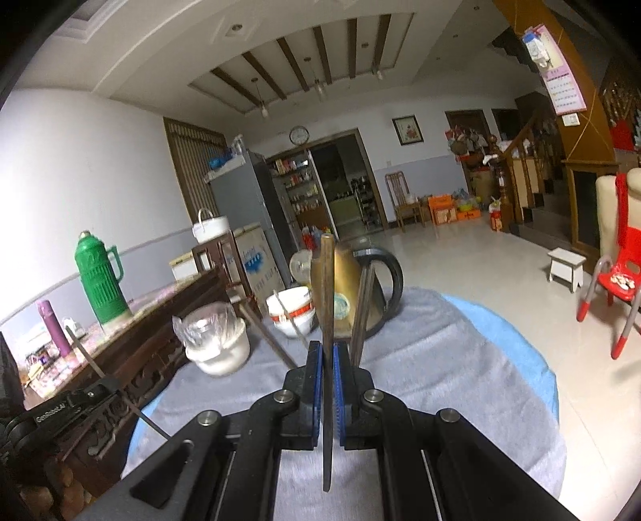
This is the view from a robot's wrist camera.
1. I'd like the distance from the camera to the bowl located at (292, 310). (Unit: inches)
23.1 in
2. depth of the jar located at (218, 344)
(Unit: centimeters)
52.6 cm
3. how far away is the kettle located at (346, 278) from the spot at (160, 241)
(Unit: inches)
81.2 in
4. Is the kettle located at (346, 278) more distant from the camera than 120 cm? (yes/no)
no
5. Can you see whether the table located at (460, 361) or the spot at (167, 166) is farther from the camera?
the spot at (167, 166)
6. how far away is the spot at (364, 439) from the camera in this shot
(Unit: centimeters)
6.7 cm
